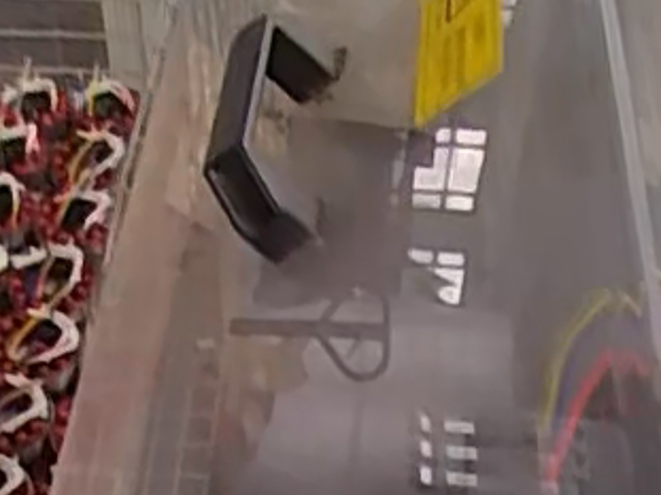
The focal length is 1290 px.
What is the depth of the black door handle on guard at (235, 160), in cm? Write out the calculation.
Opposite edges: (284, 28), (250, 247)
True size ≈ 7.8 cm
Size in the image = √((284 - 250)² + (247 - 28)²) = 222 px
Depth = focal length × true size / size in the image = 1290 × 7.8 / 222 = 45.3 cm
